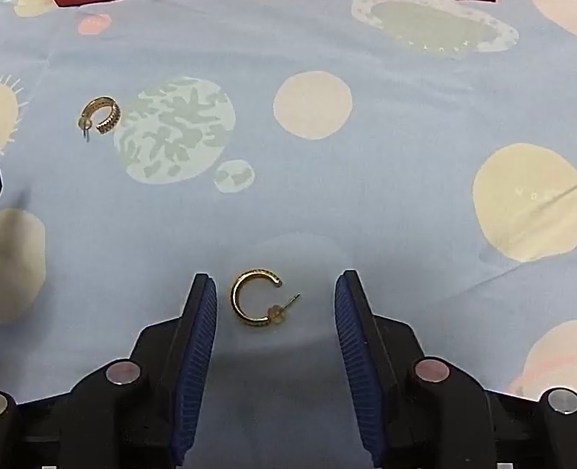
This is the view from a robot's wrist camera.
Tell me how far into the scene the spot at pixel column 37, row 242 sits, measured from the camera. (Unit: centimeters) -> Approx. 15.6cm
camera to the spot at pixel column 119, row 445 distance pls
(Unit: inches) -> Approx. 2.5in
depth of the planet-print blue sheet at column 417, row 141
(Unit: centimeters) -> Approx. 15.0cm
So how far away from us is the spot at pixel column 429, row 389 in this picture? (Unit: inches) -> Approx. 3.0in
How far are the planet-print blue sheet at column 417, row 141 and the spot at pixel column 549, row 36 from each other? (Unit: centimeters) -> Approx. 8.9cm
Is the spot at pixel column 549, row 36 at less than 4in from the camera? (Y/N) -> N
